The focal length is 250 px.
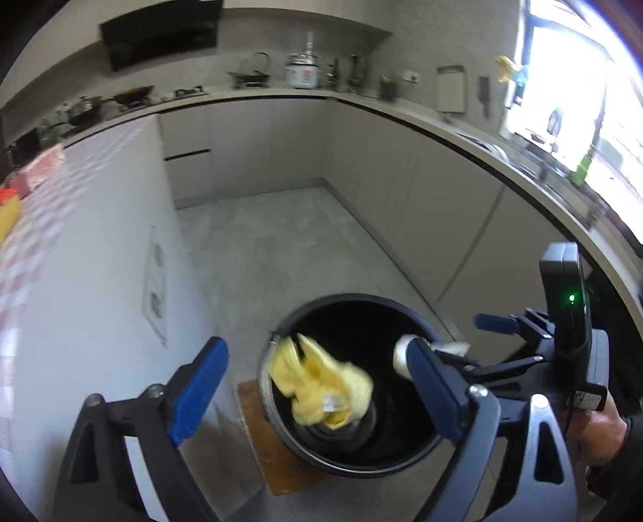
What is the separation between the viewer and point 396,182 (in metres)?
1.165

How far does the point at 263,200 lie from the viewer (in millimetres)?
1749

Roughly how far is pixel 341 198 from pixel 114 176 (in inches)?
66.03

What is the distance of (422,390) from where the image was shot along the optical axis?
0.090 metres

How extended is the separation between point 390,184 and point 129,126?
3.943 ft

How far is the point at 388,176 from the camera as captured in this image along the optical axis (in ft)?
3.944

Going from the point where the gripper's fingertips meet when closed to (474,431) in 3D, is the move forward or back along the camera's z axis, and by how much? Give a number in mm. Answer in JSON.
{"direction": "back", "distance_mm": 79}

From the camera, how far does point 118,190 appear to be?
192 mm

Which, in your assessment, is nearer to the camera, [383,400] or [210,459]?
[210,459]

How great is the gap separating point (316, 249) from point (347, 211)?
490 millimetres

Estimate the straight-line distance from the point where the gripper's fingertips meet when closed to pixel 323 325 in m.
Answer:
0.233

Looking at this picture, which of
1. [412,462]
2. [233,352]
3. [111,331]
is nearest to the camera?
[111,331]

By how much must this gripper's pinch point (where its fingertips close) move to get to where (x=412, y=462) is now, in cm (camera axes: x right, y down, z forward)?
(10.5, 16.6, 5.7)

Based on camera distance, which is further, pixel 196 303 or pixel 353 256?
pixel 353 256

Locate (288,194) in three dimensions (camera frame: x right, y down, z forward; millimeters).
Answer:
(-198, -622, 1843)

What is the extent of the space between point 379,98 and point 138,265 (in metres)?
2.027

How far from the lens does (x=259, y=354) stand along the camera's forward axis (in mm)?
962

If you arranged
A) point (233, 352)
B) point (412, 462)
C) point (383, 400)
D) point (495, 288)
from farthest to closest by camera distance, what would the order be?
point (233, 352) > point (495, 288) > point (383, 400) > point (412, 462)

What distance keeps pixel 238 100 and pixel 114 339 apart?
1.606 metres

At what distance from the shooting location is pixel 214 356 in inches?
3.86

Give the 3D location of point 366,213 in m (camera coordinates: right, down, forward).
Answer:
(0.334, -0.386, 1.514)

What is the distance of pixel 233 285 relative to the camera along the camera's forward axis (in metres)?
1.192

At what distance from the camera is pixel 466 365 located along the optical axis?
6.33 inches

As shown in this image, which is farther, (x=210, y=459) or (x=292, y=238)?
(x=292, y=238)

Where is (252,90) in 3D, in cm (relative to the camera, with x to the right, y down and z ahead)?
(-40.8, -121.3, 125.1)

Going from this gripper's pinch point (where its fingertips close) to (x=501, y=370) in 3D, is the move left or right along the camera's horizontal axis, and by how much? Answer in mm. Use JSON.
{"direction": "right", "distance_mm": 144}

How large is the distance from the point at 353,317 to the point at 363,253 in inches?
44.49
